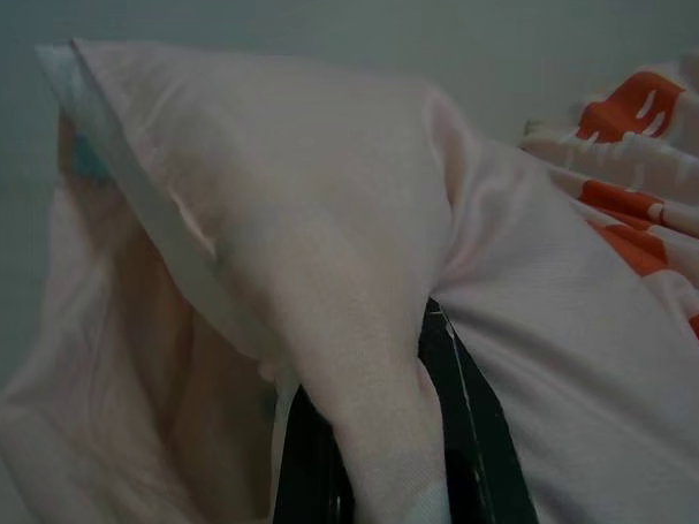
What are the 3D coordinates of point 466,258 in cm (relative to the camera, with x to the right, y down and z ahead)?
(2.9, -0.1, 11.6)

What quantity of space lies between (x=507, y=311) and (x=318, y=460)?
0.198ft

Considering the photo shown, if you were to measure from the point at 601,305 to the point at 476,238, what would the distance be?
0.109 ft

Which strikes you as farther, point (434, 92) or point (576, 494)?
point (434, 92)

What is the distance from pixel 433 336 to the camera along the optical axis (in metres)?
0.077

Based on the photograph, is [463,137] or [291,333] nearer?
[291,333]

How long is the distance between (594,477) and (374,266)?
0.178 ft

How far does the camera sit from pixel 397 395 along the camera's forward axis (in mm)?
64

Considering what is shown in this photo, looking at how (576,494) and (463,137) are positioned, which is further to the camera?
(463,137)

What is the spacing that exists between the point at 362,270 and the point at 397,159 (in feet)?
0.139

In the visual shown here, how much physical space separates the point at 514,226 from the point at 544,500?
64 mm

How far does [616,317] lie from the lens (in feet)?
0.366

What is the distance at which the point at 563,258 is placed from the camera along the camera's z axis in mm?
119

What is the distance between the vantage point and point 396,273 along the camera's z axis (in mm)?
82

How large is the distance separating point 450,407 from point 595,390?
0.048 metres

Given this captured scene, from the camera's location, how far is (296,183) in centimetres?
8.9

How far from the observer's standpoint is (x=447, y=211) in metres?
0.117

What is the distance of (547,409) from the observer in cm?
9.1

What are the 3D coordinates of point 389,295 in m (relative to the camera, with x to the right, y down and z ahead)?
(0.006, 0.005, 0.075)

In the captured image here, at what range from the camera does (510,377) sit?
3.79 inches

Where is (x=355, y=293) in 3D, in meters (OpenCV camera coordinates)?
(0.001, 0.005, 0.071)
